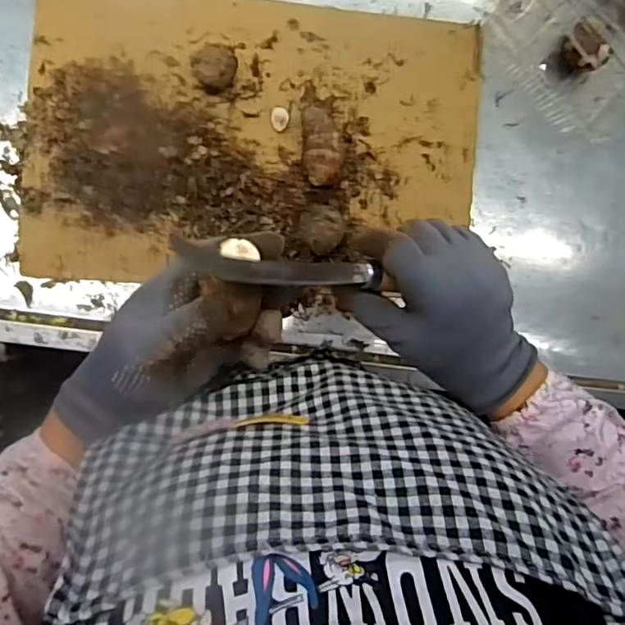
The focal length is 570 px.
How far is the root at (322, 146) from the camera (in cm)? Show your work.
Endpoints: (321, 107), (322, 187)
Physical span ~ 7.2 cm
Span in pixels = sqrt((322 - 321)**2 + (187 - 107)**2) = 80 px
Depth = focal length * physical span / span in pixels = 570 * 7.2 / 80 = 51.3 cm
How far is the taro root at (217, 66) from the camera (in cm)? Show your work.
Endpoints: (214, 44), (214, 94)
Physical span ~ 4.3 cm
Span in pixels = 94 - 44 = 50 px
Depth = focal length * physical span / span in pixels = 570 * 4.3 / 50 = 49.0 cm
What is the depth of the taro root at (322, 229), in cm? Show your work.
Endpoints: (322, 204), (322, 255)
Physical span ~ 4.6 cm
Span in pixels = 255 - 204 = 51 px
Depth = focal length * physical span / span in pixels = 570 * 4.6 / 51 = 51.4 cm
